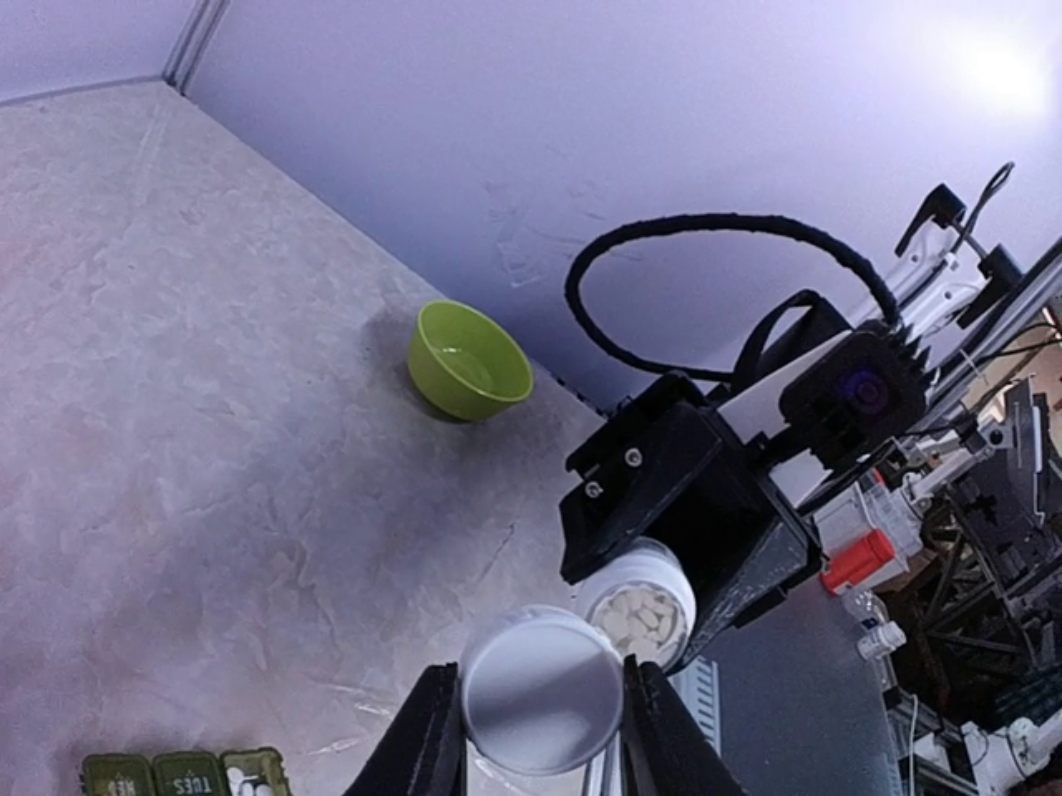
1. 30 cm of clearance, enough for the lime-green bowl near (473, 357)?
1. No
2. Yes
2. Yes
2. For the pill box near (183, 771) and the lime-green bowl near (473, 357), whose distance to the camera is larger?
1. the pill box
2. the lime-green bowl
2. the lime-green bowl
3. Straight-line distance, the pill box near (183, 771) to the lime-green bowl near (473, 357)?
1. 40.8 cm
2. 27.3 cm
1. 40.8 cm
